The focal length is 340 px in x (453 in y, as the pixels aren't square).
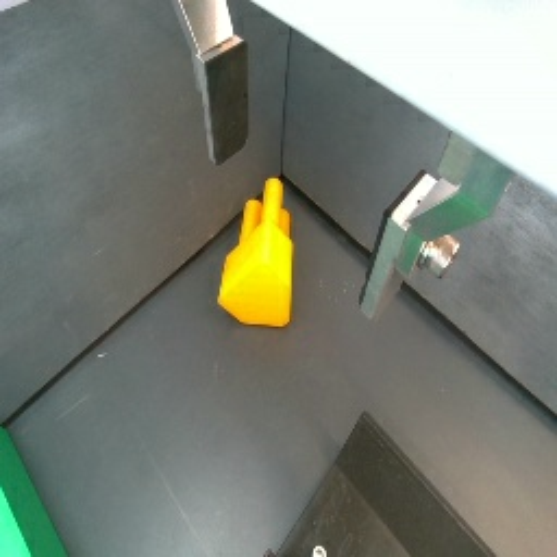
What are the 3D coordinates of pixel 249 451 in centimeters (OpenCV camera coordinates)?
(-1.8, 10.4, 27.5)

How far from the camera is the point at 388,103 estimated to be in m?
0.34

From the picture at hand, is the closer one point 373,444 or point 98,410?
point 373,444

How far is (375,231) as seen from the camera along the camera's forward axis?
1.150 feet

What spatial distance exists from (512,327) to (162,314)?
0.32m

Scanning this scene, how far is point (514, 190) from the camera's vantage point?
29.0cm

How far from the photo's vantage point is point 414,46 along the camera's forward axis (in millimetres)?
68

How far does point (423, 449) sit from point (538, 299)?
0.445 feet

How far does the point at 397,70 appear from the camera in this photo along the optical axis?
0.07m

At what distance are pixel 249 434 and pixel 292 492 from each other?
4.9 cm

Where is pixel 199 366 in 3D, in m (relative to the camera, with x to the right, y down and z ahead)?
(-0.066, 0.058, 0.309)

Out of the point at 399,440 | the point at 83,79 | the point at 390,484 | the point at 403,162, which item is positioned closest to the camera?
the point at 390,484

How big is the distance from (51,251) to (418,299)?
1.116 feet

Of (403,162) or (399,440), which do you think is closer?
(399,440)

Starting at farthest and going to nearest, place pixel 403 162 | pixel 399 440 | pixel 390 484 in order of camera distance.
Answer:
pixel 403 162 → pixel 399 440 → pixel 390 484

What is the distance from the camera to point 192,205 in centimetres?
35.4

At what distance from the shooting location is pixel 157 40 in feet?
1.07

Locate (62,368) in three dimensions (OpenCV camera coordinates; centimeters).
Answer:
(-18.6, 5.9, 30.0)

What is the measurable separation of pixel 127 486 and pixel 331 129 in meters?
0.32

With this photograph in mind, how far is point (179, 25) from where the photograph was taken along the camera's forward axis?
33.7 cm

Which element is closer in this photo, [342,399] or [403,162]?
[342,399]

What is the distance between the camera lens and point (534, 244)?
0.931 ft

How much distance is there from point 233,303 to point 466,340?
0.718 feet
